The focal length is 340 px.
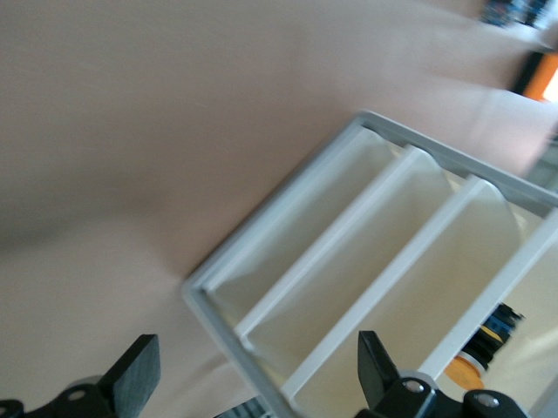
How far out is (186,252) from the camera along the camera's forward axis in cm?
33.9

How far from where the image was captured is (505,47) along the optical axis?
0.54m

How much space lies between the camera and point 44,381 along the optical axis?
1.036 ft

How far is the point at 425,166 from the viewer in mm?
318

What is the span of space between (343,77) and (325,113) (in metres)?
0.04

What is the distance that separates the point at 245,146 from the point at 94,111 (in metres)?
0.13

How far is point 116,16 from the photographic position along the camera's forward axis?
193mm

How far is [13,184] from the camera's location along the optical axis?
0.679ft

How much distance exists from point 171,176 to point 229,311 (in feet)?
0.49

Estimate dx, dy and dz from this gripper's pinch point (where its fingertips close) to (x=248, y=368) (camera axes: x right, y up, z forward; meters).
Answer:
(-0.019, -0.075, 0.130)

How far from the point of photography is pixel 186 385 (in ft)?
1.63

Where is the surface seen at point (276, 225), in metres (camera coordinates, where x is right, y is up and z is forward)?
(-0.005, -0.014, 0.357)

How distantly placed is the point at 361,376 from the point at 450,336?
0.14 metres

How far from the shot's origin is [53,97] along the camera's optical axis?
195 millimetres

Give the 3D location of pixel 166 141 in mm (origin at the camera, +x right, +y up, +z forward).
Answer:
(-88, 55, 257)

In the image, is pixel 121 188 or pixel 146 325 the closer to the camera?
pixel 121 188

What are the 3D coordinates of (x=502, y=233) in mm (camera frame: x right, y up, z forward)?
(189, -18, 287)

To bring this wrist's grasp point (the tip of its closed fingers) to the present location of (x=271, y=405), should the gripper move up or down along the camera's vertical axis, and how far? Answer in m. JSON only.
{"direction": "down", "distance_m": 0.093}

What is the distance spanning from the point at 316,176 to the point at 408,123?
0.21 meters

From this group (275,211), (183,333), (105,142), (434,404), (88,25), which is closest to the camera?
(434,404)

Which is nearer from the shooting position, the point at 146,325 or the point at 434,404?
the point at 434,404

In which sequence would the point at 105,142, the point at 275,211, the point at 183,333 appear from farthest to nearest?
the point at 183,333, the point at 275,211, the point at 105,142

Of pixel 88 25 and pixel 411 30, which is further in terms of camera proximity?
pixel 411 30

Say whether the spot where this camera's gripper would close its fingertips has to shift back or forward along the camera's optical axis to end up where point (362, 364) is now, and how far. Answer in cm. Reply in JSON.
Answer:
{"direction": "back", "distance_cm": 2.3}

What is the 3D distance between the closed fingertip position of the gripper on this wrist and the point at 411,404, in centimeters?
8.4

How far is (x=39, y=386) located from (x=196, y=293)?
0.16m

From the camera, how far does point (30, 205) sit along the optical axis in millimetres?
220
